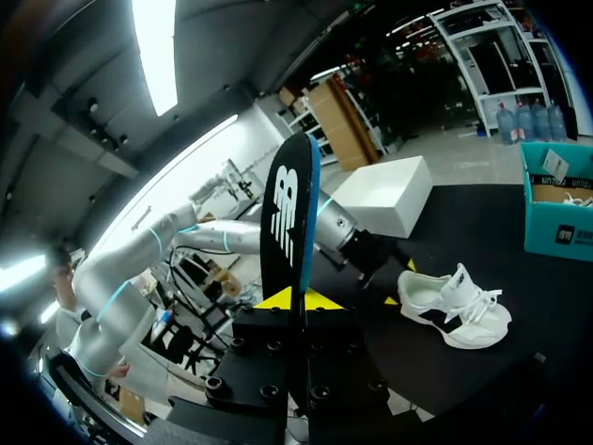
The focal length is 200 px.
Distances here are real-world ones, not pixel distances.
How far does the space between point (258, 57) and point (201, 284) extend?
208.66 inches

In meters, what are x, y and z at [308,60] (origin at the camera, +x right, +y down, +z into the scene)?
(0.271, -3.791, 3.542)

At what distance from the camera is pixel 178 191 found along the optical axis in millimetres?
4068

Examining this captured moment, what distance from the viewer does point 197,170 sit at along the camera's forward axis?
13.852ft

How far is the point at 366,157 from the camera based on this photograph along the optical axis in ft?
10.98

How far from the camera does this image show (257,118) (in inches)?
181.98

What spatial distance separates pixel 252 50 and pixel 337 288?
4585mm

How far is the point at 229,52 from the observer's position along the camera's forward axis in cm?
257.0

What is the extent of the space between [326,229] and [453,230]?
1.396ft

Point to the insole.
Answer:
(288, 211)

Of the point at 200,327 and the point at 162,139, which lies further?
the point at 162,139

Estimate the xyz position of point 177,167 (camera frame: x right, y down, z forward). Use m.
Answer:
(-2.844, -1.275, 4.002)

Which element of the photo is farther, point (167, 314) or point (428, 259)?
point (167, 314)

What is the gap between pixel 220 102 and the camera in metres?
4.14

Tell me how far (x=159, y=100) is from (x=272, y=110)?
3.76 meters

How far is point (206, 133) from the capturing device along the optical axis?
163.75 inches

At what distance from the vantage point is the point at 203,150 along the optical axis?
166.13 inches

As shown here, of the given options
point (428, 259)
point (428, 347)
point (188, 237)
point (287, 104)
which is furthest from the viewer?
point (287, 104)
